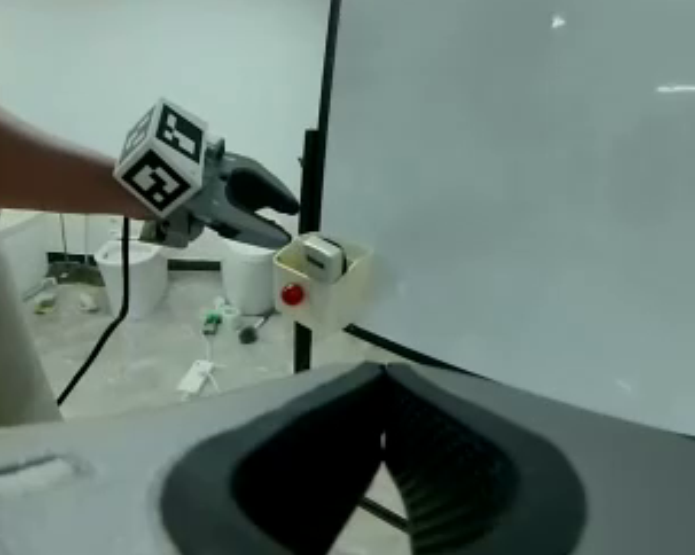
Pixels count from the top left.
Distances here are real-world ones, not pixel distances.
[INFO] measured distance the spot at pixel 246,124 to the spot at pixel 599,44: 249cm
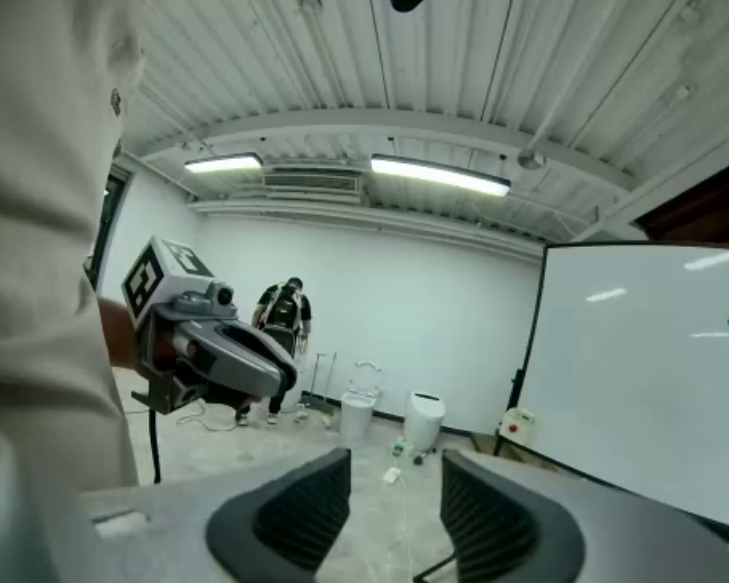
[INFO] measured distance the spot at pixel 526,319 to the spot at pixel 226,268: 459cm
